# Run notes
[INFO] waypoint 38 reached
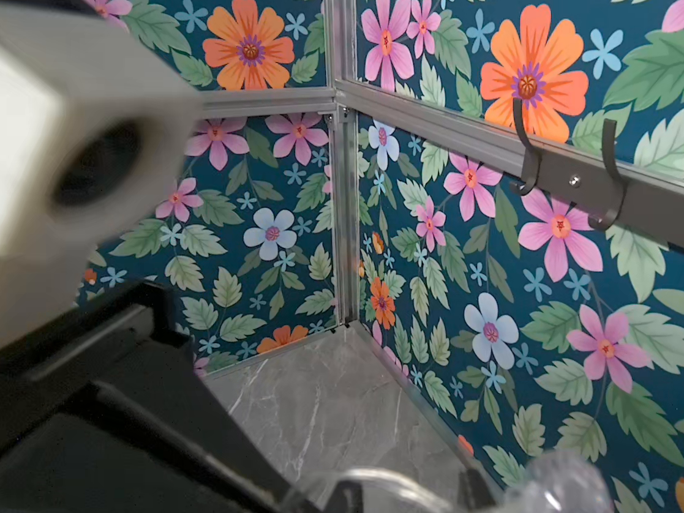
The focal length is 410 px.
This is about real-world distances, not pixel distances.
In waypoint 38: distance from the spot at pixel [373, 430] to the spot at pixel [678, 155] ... 19.4 inches.
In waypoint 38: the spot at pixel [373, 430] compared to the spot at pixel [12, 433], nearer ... The spot at pixel [12, 433].
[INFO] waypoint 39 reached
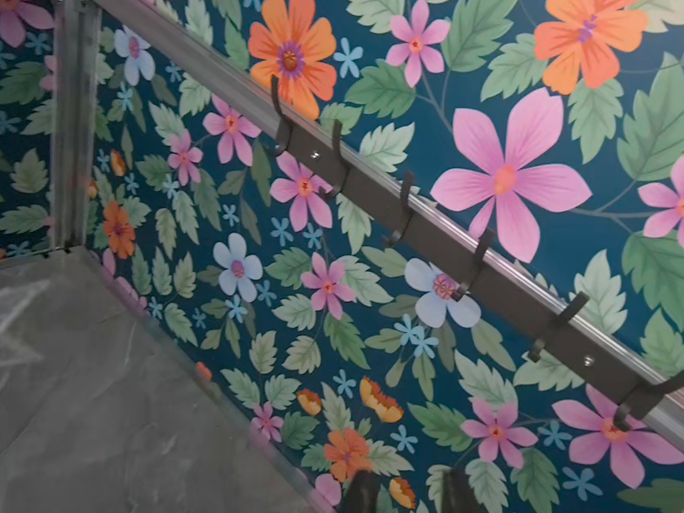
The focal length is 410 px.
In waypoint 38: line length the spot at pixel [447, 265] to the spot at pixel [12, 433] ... 19.0 inches.
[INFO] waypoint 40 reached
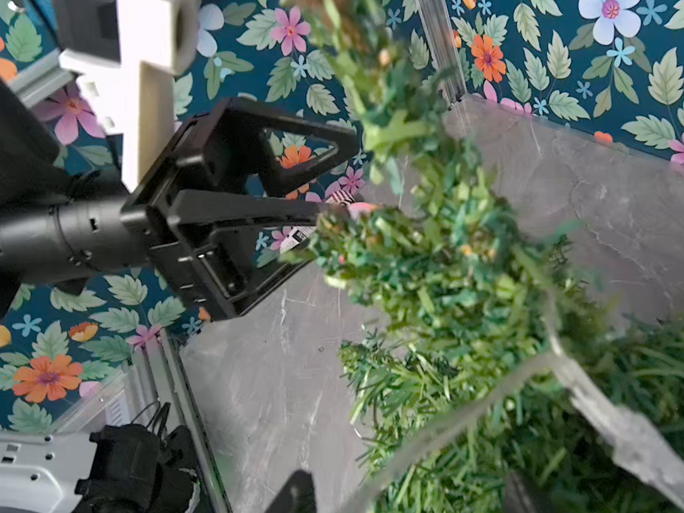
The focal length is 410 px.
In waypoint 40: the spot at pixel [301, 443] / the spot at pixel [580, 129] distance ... 24.9 inches.
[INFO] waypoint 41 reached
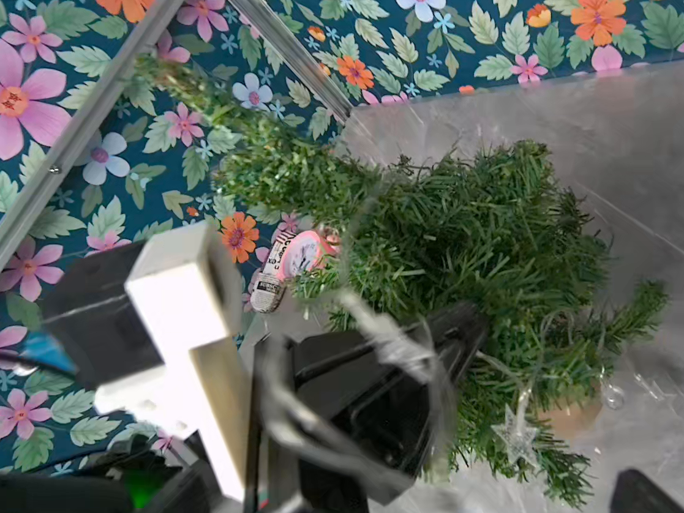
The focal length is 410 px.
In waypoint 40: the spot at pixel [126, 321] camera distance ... 30.1 inches.
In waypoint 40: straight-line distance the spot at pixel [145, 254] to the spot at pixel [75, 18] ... 3.9 inches.
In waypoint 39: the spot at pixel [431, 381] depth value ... 17.1 inches.
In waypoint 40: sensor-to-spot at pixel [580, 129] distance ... 25.6 inches.
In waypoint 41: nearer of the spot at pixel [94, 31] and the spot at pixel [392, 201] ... The spot at pixel [392, 201].
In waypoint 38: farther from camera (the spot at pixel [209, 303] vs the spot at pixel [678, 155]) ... The spot at pixel [209, 303].
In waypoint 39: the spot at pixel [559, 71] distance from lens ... 11.2 inches.
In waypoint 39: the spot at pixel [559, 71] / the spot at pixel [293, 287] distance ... 14.1 inches.
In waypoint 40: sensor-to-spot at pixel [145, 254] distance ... 9.0 inches.
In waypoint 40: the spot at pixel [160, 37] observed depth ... 7.4 inches.
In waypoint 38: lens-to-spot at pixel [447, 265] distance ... 20.6 inches.
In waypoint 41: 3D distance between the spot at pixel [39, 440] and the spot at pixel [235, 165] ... 30.2 inches.
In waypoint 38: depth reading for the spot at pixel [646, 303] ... 11.8 inches.
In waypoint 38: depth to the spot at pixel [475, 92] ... 16.1 inches.
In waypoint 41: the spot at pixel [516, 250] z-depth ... 8.7 inches.
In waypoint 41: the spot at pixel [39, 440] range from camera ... 28.9 inches.
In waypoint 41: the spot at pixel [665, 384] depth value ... 14.5 inches.
